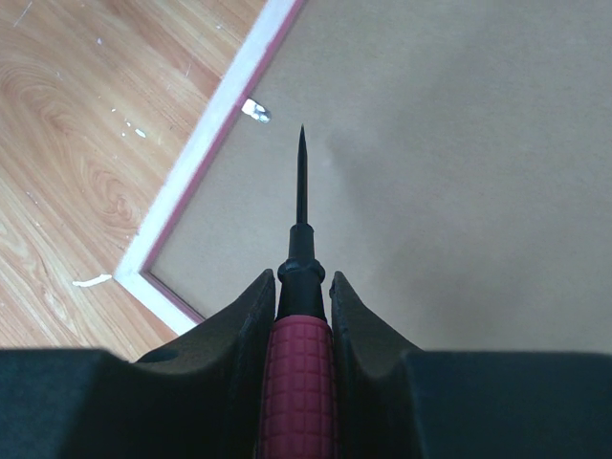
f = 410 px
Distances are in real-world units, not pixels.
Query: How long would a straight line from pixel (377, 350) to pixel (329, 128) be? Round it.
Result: Approximately 16 centimeters.
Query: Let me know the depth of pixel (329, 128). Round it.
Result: Somewhere near 22 centimeters.
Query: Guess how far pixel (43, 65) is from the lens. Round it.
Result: Looks like 29 centimeters.
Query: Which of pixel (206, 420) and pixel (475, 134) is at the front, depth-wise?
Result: The closer one is pixel (206, 420).
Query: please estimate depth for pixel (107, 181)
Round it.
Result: Somewhere near 28 centimeters.
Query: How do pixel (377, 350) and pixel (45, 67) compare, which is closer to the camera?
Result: Pixel (377, 350) is closer to the camera.
